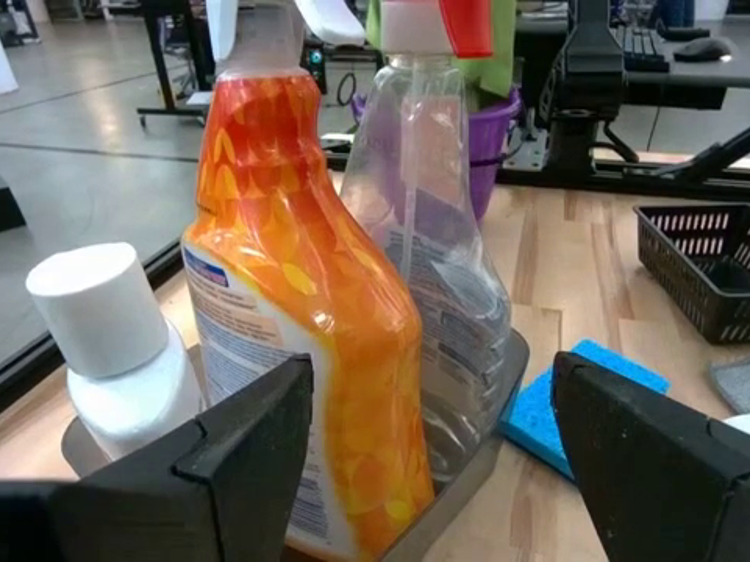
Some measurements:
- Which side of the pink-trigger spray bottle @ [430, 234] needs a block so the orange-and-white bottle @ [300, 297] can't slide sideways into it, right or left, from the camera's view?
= left
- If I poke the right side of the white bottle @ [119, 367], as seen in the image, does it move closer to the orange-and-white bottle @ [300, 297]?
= no
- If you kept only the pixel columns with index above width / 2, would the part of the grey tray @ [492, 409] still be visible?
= yes
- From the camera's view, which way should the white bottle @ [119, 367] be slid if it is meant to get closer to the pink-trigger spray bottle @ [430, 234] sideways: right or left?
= right
